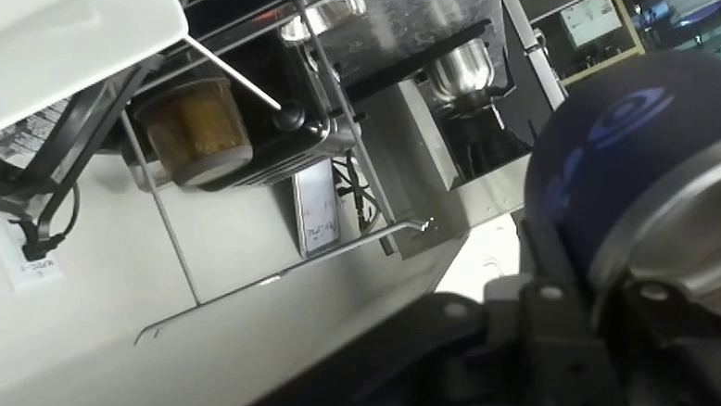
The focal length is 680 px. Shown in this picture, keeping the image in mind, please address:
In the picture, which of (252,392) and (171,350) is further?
(252,392)

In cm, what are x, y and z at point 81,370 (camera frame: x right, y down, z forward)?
(-28.3, 17.1, 74.6)

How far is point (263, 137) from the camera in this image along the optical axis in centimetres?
106.8

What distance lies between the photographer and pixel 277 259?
1312mm

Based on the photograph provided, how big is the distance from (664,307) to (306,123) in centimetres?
96.0

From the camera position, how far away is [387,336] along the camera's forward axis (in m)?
0.12

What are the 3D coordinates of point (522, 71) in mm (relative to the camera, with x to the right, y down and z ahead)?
(685, -557, 2810)

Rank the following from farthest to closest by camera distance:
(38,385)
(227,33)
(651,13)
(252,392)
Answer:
(651,13), (252,392), (38,385), (227,33)

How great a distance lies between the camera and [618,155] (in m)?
0.14

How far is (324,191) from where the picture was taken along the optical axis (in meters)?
1.63

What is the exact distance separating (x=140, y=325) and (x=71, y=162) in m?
0.40

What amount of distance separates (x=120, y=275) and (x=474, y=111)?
3.467ft

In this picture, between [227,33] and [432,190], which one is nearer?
[227,33]

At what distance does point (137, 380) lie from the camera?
81.6 cm

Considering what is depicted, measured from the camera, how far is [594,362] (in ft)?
0.32

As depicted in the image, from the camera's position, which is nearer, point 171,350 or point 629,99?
point 629,99

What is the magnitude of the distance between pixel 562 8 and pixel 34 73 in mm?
4977

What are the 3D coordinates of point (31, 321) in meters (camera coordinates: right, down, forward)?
(-0.318, 0.115, 0.714)

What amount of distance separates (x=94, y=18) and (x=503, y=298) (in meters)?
0.21

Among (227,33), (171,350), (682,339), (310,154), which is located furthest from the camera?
(310,154)

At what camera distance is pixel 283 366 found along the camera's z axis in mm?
1157

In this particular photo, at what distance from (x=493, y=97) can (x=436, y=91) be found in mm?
143

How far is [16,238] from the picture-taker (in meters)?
0.74
